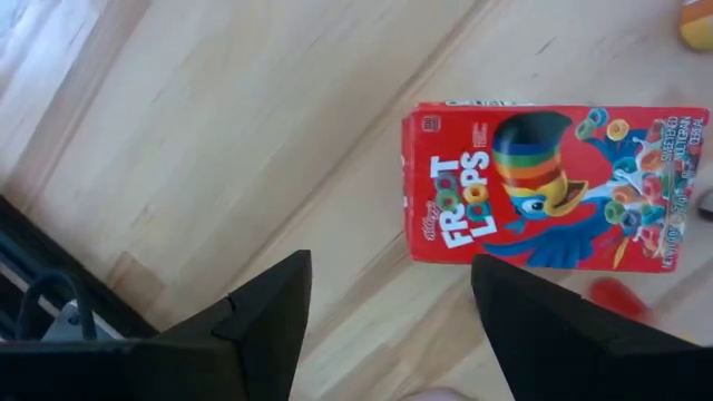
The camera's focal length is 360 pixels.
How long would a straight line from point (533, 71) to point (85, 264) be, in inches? About 12.3 in apart.
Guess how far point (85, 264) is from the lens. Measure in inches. The depth is 10.0 in.
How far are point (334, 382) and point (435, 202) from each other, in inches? The distance is about 6.1 in.
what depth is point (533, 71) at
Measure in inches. Close to 7.3 in.
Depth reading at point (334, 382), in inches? About 9.7 in from the camera.
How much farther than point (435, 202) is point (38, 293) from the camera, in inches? 2.6 in.
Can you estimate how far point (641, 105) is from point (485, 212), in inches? Just about 4.0 in.
